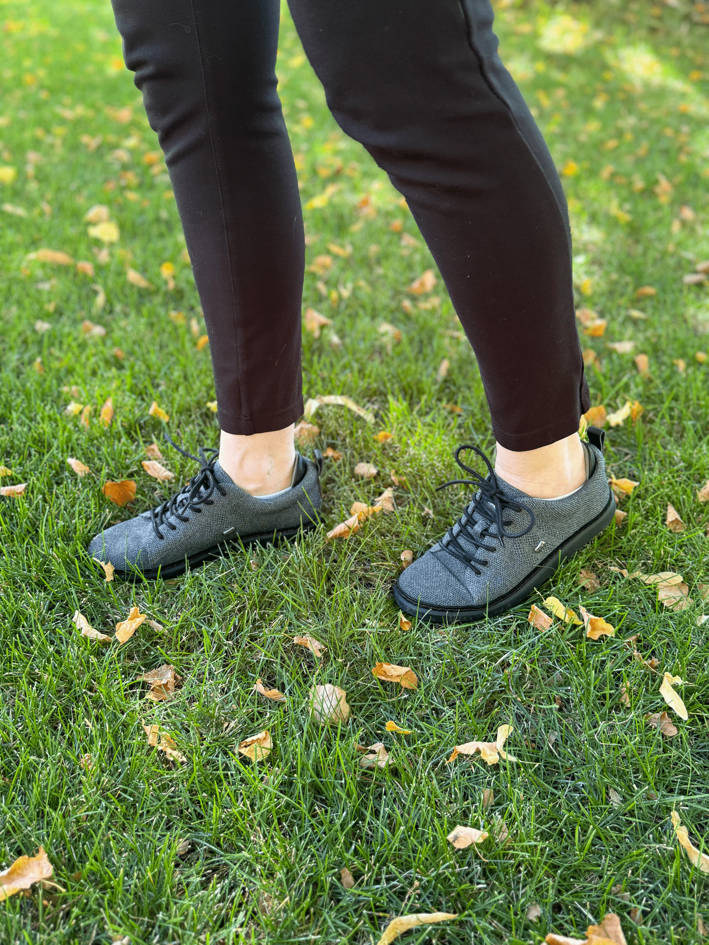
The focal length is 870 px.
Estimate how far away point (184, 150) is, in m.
0.779
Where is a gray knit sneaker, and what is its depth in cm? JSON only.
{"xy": [209, 520], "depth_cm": 89.4}
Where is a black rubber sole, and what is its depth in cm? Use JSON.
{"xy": [515, 591], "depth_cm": 84.0}
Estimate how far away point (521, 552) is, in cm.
83.5
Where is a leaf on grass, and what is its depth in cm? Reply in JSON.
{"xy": [335, 402], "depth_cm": 115.0}
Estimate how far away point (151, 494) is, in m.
1.009
